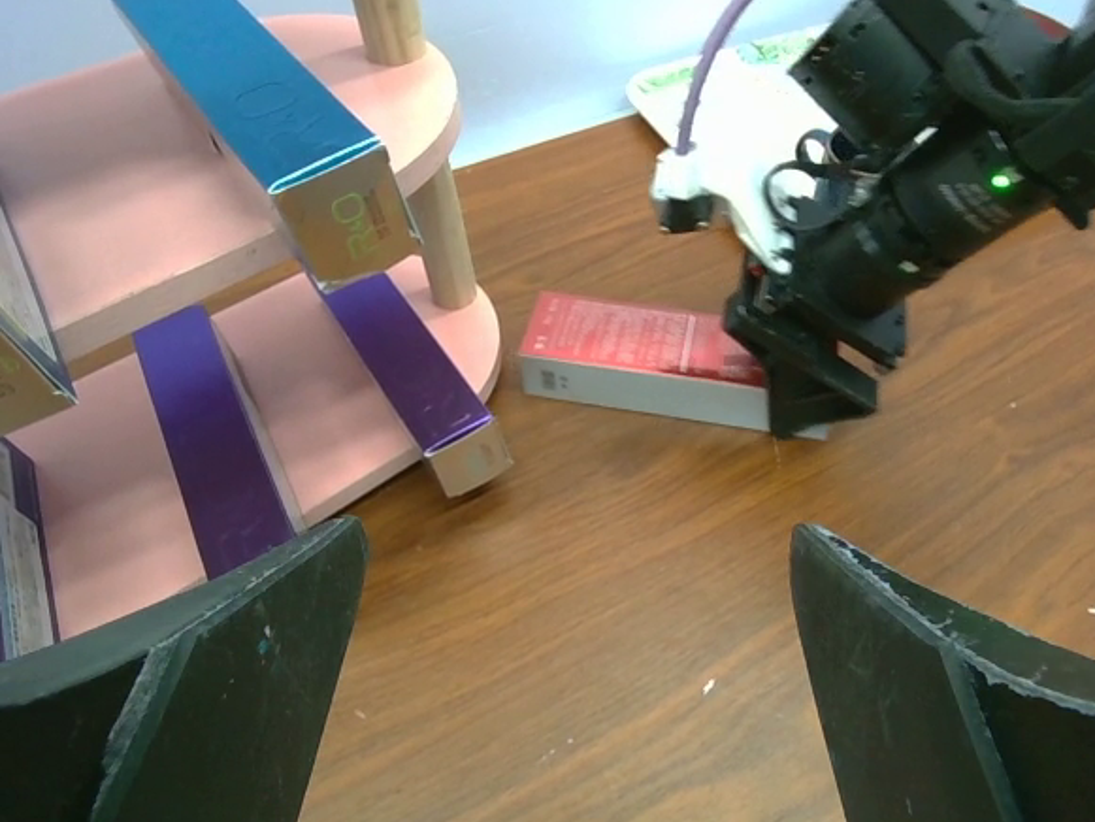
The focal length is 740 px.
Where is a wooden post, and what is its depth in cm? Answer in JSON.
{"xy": [400, 25], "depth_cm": 34.5}
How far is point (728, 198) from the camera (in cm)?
35.2
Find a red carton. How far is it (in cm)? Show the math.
Location: (668, 362)
Edges: (641, 411), (656, 308)
Span in pixels = sqrt((656 - 641)**2 + (411 - 308)**2) = 104 px
Real span ~ 6.6 cm
Depth = focal length * real span / span in pixels = 740 * 6.6 / 104 = 47.0 cm
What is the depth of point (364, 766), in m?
0.347
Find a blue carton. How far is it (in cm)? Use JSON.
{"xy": [325, 174], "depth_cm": 23.0}
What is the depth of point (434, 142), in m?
0.320
